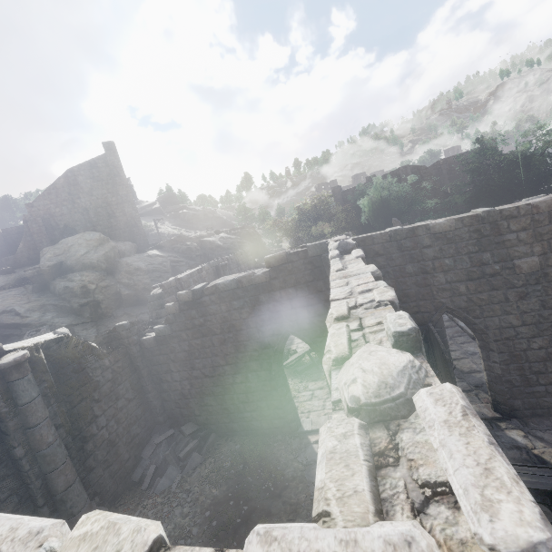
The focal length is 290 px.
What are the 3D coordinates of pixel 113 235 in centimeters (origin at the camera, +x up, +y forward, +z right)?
(470, 3374, -1907)

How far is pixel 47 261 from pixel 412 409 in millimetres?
35187

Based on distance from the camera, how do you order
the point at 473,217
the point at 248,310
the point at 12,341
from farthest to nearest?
the point at 12,341
the point at 248,310
the point at 473,217

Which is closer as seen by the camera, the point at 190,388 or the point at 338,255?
the point at 338,255

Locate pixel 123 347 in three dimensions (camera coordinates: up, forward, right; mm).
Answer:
(-2916, 11759, -6247)

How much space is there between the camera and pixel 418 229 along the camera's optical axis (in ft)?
29.4

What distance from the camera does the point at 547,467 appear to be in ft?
24.4

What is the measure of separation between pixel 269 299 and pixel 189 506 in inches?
276

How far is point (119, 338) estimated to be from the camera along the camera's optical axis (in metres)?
11.9

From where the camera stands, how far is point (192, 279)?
698 inches

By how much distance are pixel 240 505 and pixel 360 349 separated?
9502mm

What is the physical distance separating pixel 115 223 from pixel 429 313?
114ft

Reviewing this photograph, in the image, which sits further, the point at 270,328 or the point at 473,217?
the point at 270,328

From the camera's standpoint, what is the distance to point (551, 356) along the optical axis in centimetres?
901

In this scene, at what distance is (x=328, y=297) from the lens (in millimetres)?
10084

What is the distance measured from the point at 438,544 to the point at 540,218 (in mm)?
10442

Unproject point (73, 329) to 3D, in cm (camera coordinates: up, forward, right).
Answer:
(-443, 2391, -1680)

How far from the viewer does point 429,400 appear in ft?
4.54

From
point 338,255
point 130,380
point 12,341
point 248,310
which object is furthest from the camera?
point 12,341

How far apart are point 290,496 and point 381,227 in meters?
27.5

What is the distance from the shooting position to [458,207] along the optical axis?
36.9 metres

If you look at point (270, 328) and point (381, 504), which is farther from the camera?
point (270, 328)

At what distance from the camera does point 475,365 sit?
41.7 ft
